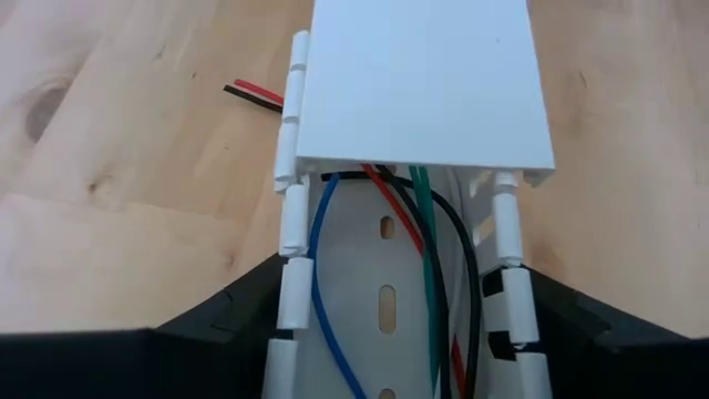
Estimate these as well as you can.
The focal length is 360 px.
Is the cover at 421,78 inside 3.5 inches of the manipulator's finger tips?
yes
